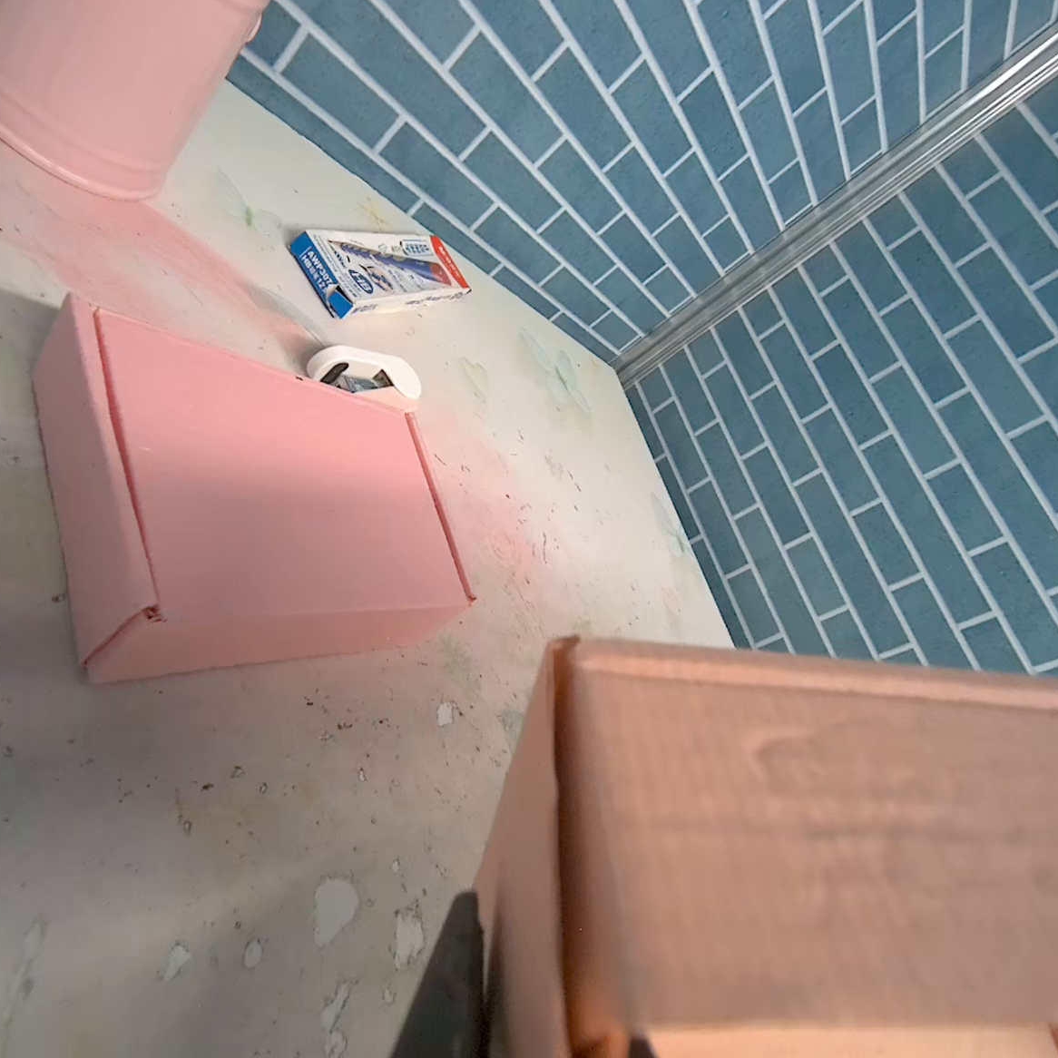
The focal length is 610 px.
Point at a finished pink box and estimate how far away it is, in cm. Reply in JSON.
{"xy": [257, 538], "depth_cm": 20.7}
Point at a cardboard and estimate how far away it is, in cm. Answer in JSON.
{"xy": [807, 856], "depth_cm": 6.3}
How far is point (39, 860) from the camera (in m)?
0.16
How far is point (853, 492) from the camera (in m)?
0.75
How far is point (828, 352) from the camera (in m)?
0.78
